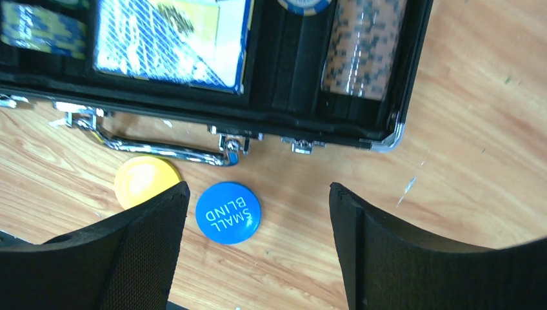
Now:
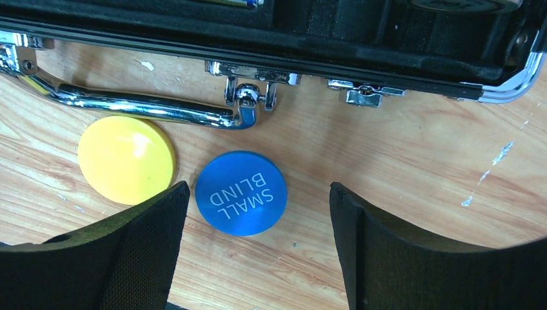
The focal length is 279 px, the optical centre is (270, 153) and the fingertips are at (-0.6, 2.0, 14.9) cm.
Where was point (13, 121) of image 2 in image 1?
[71, 159]
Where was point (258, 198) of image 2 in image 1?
[240, 215]
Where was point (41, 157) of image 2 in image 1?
[86, 184]
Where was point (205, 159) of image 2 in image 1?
[203, 187]
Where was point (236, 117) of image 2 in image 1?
[225, 159]
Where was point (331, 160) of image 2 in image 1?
[292, 189]
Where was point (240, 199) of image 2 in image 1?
[227, 216]
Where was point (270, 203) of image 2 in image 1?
[249, 219]
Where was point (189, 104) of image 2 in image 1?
[194, 149]
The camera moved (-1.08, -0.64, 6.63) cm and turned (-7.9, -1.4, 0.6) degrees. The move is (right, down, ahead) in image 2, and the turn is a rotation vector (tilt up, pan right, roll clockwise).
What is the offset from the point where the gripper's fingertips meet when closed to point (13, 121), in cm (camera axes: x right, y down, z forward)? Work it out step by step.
Same point in image 1: (71, 159)
Lens distortion: small
With the camera's turn undone = (71, 159) rotated by (7.9, 1.4, -0.6) degrees = (80, 123)
Disparity in x = 80 - 13 = 67 px
Pixels from centre = 80 - 270 = -190 px
Depth = (focal length * move right - pixels from centre * move ahead) / disparity = (279 * (-1.08) - (-190) * 6.63) / 67 = (-301.32 - (-1259.7)) / 67 = 958.38 / 67 = 14.3 cm
Right of the camera ≈ -13.4 cm
Down from the camera ≈ -1.6 cm
Offset = (right, down, depth) - fingertips = (-13.4, -1.6, 14.3) - (-0.6, 2.0, 14.9) = (-12.8, -3.6, -0.6) cm
If I closed now, would that point be between the fingertips? no
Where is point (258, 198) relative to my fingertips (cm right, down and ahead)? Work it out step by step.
Same point in image 1: (240, 215)
Lens distortion: small
With the camera's turn undone = (240, 215) rotated by (7.9, 1.4, -0.6) degrees = (248, 176)
Disparity in y = 176 - 198 = -22 px
Pixels from centre = 176 - 153 = 23 px
Depth = (focal length * move down - pixels from centre * move ahead) / disparity = (279 * (-0.64) - 23 * 6.63) / (-22) = (-178.56 - 152.49) / (-22) = -331.05 / (-22) = 15.0 cm
Right of the camera = (x - centre x) * depth / focal length = (258 - 270) * 15.0 / 279 = -0.6 cm
Down from the camera = (y - centre y) * depth / focal length = (198 - 153) * 15.0 / 279 = 2.4 cm
Offset = (right, down, depth) - fingertips = (-0.6, 2.4, 15.0) - (-0.6, 2.0, 14.9) = (0.0, 0.4, 0.1) cm
If I closed now, would that point be between the fingertips? yes
